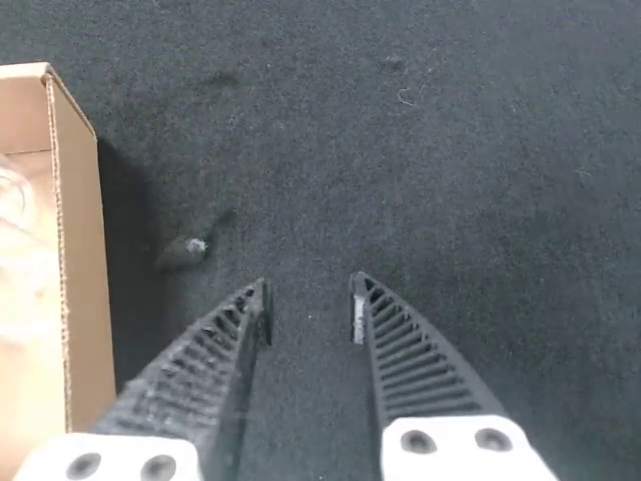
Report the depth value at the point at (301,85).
That's 8.8 in.
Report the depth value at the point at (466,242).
That's 8.1 in.
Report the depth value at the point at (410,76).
That's 9.0 in.
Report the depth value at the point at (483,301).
That's 7.8 in.
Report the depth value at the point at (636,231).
That's 8.3 in.
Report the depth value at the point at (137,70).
That's 8.7 in.
